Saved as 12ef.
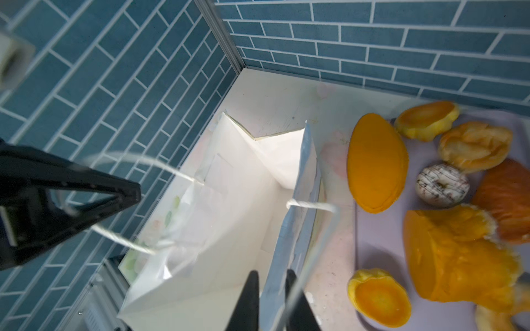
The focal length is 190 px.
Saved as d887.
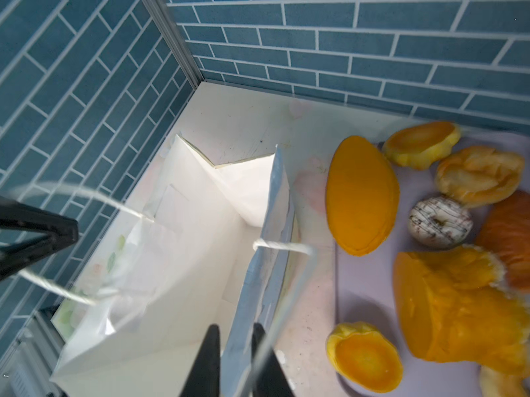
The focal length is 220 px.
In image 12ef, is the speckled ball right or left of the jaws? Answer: Right.
